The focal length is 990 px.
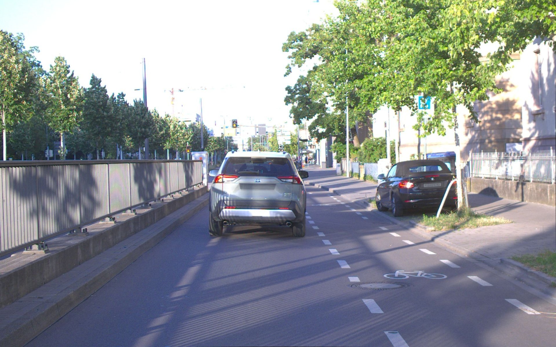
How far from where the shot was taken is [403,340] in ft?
27.3

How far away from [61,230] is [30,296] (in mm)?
2313

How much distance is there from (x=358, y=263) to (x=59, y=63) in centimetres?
3578

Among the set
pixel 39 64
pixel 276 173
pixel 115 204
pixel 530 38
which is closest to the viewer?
pixel 530 38

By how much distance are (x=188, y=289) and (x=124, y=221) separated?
17.2ft

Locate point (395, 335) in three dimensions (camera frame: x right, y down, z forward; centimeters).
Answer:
(103, 142, 855)

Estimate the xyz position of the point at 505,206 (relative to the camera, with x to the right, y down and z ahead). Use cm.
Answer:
(589, 95, 2553)

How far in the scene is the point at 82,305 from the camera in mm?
9935

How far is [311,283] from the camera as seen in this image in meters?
12.2

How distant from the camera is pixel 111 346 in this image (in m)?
7.91

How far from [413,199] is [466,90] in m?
3.39

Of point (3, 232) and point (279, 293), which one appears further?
point (279, 293)

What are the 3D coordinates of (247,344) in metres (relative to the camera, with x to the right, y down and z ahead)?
(-0.23, 1.42, 8.09)

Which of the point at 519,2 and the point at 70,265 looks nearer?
the point at 70,265

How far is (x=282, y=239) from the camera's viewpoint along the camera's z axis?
18.6 metres

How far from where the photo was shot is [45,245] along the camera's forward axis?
10.9m

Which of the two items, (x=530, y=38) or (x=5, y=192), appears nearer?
(x=5, y=192)

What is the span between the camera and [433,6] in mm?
20767

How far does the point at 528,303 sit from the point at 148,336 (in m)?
4.29

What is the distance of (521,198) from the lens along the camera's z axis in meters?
28.4

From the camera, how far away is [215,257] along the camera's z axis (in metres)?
14.9

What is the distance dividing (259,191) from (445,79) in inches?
199

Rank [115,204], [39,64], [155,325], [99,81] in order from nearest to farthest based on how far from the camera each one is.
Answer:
1. [155,325]
2. [115,204]
3. [39,64]
4. [99,81]
